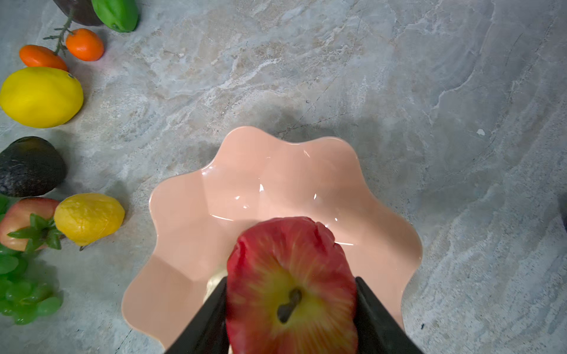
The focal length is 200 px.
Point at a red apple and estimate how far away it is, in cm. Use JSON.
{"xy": [291, 285], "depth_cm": 7.7}
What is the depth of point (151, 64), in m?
0.296
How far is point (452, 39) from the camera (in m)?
0.254
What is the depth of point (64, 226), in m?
0.210
